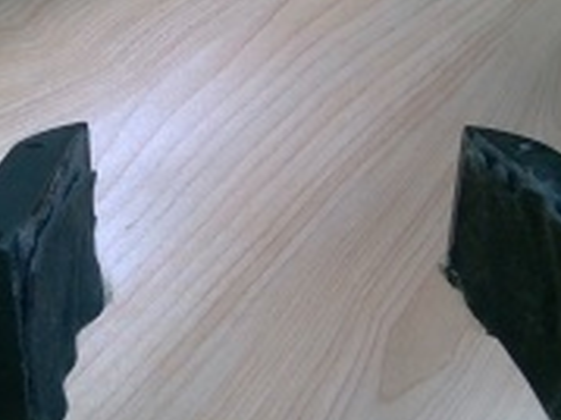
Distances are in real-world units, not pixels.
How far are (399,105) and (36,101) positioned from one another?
0.496 ft

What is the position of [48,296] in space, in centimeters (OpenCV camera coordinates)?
(-2.9, 1.1, 8.3)

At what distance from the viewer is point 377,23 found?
0.315m

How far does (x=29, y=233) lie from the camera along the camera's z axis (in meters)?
0.077

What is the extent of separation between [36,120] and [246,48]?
94 mm

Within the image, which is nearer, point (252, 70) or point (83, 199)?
point (83, 199)

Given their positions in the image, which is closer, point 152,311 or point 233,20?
point 152,311

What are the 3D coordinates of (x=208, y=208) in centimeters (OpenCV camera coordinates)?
(-2.5, -0.1, 23.0)

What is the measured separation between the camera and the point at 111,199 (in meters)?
0.217

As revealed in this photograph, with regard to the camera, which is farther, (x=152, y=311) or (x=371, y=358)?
(x=371, y=358)

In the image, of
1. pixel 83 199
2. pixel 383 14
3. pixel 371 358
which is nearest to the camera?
pixel 83 199

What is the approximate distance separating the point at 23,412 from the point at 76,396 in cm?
11.4

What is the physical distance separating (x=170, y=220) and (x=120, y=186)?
20 millimetres

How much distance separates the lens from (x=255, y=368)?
8.29 inches

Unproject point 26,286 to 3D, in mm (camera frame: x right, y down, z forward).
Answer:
(-29, 9, 76)

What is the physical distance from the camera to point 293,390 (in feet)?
0.695

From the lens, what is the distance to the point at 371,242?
252 millimetres

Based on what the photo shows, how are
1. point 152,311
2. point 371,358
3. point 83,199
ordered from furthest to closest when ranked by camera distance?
point 371,358, point 152,311, point 83,199

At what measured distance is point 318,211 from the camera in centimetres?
24.9

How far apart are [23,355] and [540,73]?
1.066ft

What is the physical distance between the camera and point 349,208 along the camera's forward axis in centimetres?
25.6

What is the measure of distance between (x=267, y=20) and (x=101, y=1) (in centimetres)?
7.2

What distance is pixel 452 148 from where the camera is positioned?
0.294m
